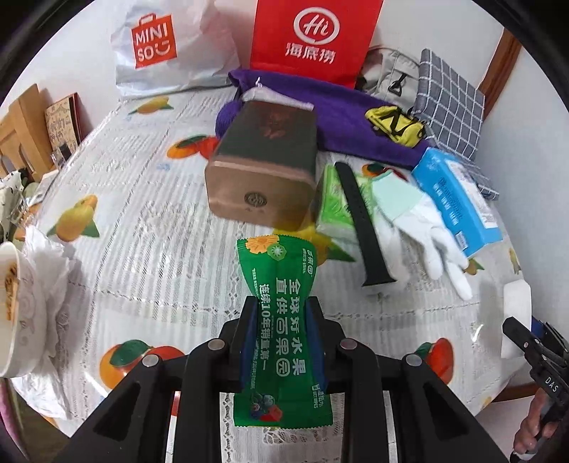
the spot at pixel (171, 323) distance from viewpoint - 14 centimeters.
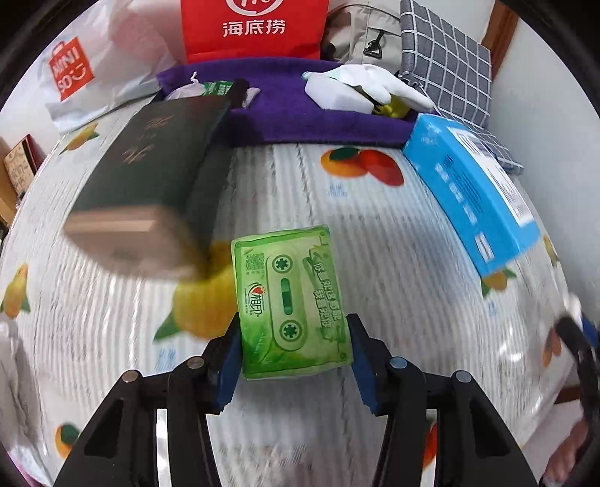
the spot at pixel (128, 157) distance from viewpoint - 9 centimeters.
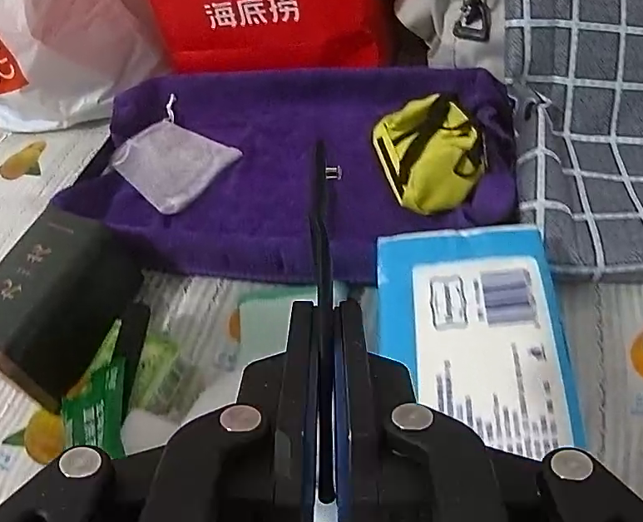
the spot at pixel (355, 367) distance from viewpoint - 9 centimeters.
